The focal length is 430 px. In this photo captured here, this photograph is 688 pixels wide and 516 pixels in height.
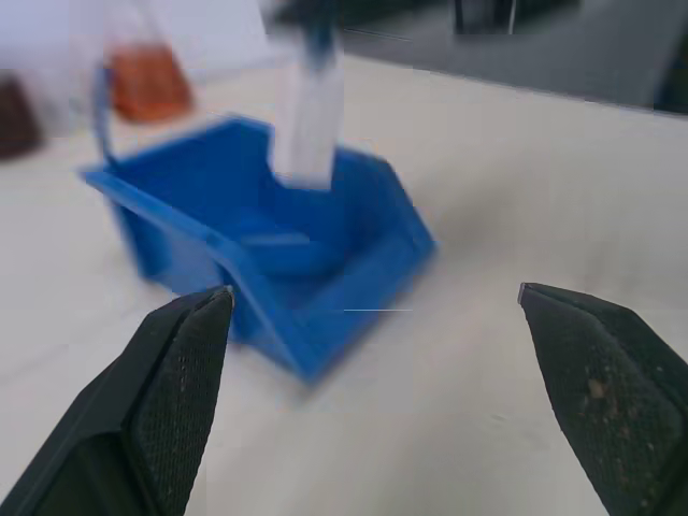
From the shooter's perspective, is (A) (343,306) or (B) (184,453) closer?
(B) (184,453)

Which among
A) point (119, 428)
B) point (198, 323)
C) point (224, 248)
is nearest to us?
point (119, 428)

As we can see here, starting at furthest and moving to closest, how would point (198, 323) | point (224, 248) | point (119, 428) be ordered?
point (224, 248), point (198, 323), point (119, 428)

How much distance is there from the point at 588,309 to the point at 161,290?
274 millimetres

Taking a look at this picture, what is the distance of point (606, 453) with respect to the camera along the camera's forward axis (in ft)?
0.231

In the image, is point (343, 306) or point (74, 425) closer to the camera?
point (74, 425)

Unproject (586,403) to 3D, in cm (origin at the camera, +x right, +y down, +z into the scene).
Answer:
(4.4, 2.6, 7.6)

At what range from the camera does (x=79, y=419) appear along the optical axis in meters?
0.058

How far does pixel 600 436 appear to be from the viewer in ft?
0.237

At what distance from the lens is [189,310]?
8.1 cm

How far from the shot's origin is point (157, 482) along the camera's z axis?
0.062 meters

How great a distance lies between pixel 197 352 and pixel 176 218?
0.473 ft

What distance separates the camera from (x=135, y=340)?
7.1cm

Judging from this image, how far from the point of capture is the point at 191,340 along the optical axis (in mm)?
77

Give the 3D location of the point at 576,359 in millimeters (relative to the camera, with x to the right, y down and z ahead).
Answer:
(44, 19, 79)

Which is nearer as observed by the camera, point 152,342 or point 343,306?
point 152,342

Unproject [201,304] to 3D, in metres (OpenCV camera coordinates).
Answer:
(-0.029, 0.009, 0.085)

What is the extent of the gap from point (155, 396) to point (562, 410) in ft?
0.248

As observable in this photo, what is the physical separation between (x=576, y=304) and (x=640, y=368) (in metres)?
0.019

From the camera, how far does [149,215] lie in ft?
0.695

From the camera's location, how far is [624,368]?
67mm

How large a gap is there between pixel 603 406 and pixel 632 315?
0.017 meters
